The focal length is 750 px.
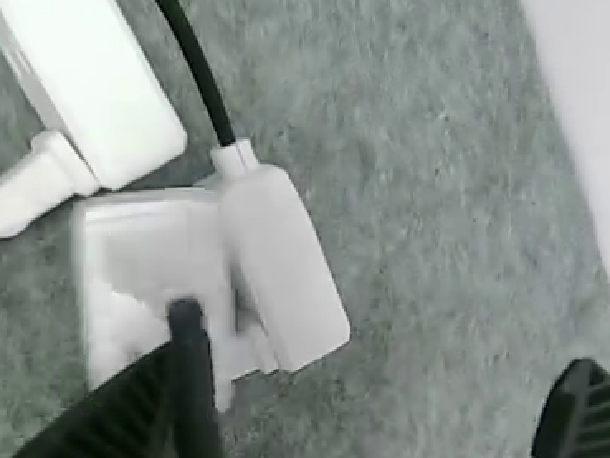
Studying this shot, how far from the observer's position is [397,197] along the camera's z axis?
259 mm

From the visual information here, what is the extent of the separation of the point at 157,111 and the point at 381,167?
10.4 centimetres

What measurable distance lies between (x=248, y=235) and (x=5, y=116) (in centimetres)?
6.4

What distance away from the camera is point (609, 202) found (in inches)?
12.47

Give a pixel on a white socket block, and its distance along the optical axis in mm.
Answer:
(275, 262), 190 mm

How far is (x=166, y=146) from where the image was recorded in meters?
0.169

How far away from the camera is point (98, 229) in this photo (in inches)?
6.50

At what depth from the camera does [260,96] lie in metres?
0.219

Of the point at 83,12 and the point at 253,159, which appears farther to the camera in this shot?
the point at 253,159

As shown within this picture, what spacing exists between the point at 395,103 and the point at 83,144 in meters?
0.129

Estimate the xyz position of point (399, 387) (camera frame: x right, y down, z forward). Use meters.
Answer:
(0.032, 0.055, 0.261)

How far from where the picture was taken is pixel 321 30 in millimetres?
233

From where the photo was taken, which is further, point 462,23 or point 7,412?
point 462,23

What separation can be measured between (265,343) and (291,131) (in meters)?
0.068

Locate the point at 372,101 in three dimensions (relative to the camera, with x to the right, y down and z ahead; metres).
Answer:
(0.022, -0.042, 0.249)

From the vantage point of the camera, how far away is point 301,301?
196mm

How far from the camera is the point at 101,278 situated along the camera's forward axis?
167 mm

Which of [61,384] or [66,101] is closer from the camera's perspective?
[66,101]
